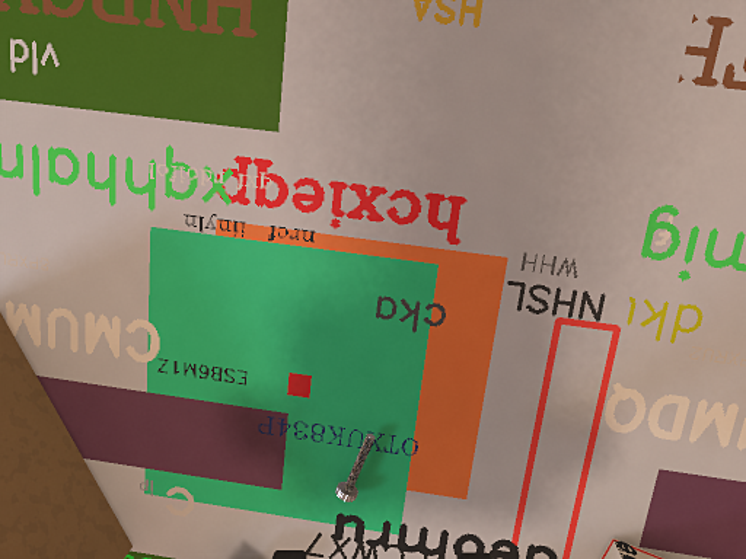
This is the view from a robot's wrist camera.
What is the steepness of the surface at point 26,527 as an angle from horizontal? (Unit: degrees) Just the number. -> 90
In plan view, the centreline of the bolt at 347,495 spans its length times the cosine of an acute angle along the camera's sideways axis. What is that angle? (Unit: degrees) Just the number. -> 69
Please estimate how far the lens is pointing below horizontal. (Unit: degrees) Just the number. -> 76
